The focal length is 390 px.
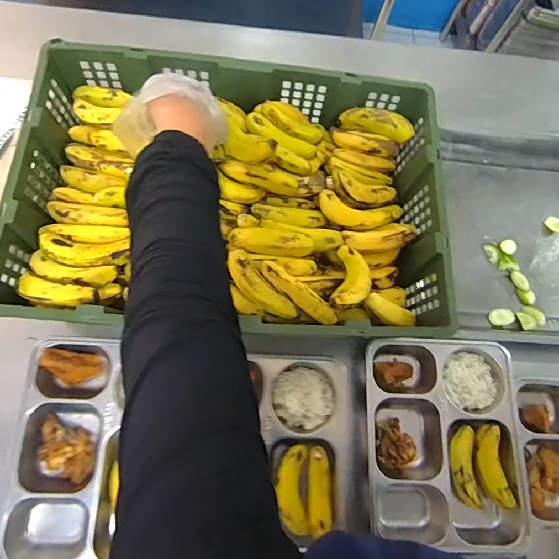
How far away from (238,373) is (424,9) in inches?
88.59

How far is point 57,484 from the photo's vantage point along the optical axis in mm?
527

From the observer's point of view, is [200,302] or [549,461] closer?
[200,302]

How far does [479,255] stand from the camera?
2.285 ft

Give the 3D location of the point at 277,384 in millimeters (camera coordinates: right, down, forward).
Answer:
(-4, 150, 564)

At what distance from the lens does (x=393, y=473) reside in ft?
1.86

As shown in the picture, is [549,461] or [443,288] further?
[549,461]

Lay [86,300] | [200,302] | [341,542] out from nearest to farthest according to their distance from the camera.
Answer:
[341,542] < [200,302] < [86,300]

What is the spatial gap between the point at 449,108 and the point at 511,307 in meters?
0.40

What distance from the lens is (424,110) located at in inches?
22.99

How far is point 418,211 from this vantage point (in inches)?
22.73

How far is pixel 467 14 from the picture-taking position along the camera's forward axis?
1.80 m

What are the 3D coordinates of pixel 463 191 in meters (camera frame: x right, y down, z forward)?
(0.337, -0.161, 0.718)

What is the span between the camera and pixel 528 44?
157.8 cm

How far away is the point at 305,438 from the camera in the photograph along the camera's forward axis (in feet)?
1.83

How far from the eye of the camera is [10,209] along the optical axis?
1.505 feet

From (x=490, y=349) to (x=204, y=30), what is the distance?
78.0cm

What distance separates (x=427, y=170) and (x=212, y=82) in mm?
339

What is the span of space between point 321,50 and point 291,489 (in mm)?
799

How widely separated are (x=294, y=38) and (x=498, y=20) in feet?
4.67

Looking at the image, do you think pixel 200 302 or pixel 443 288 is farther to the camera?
pixel 443 288

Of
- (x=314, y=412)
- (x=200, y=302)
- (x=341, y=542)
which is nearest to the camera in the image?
(x=341, y=542)

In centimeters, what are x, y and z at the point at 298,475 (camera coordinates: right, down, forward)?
(2.6, 27.0, 54.2)
